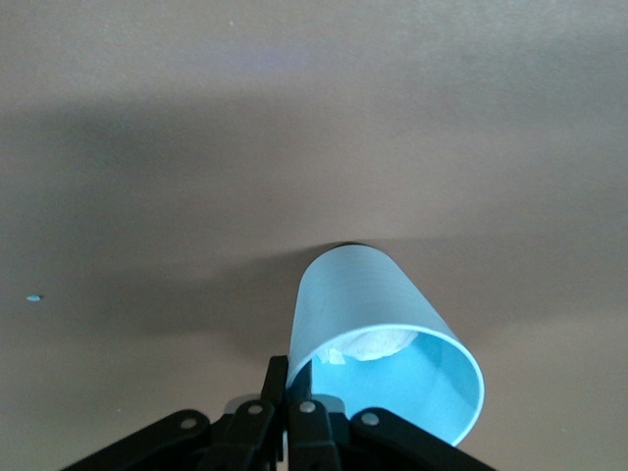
Query: What distance is the paler cup at (382,339) from the camera at? (in cm) Just the number.
Result: 19.3
Query: Depth of point (522,434) from the viewer? (in cm) Just the number.
Result: 25.5
Query: I'd like the distance from the camera to point (374,347). (in cm) Just the number.
Result: 19.5
Query: Can you tell if point (456,252) is more than 40 centimetres away from the camera? Answer yes or no.
Result: no
Query: From where this photo was taken, how far away is point (607,165)? (in cm) Just the number.
Result: 17.9
Query: Compute the depth of point (182,247) in camera coordinates. (in cm) Just the number.
Result: 19.8
Query: How far into the scene is point (384,399), counting from the camera? (in cm) Just the number.
Result: 17.8
Query: Taking depth into account, what's the distance between point (522,434) and the paler cup at (382,339)? (in cm) Just the number.
Result: 14.8
